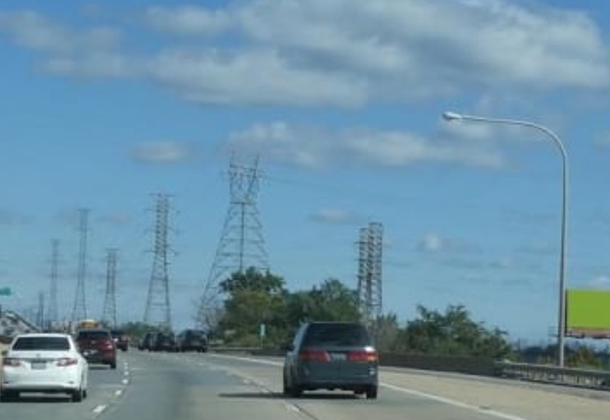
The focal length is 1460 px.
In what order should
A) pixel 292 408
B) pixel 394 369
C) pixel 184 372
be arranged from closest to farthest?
pixel 292 408 < pixel 184 372 < pixel 394 369

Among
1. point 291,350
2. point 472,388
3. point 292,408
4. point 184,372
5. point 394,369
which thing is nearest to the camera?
point 292,408

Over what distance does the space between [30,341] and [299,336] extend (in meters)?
6.65

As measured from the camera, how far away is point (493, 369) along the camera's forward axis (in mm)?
66144

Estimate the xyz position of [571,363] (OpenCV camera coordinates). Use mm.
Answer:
(12080, 7003, 66941)

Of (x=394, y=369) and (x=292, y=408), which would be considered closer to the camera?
(x=292, y=408)

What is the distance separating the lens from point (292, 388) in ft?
118

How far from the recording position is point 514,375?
63.1 m

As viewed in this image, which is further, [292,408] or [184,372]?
[184,372]

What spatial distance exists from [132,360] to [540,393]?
35.0m

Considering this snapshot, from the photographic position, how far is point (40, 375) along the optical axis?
32143 millimetres

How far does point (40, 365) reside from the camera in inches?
1266

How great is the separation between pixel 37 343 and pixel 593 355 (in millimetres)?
45865

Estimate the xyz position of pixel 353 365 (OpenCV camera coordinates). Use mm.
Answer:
(1157, 3724, 34909)

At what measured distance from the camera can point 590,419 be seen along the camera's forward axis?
30261 millimetres

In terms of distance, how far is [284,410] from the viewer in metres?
30.2

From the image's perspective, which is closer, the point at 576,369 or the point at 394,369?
the point at 576,369

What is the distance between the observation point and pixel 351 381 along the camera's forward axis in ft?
115

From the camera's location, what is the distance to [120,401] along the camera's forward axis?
108ft

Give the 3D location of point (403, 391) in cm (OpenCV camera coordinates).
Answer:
(282, 520, 4187)

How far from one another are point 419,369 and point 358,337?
4062 centimetres

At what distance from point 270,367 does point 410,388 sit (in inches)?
917

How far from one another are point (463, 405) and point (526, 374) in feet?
94.6
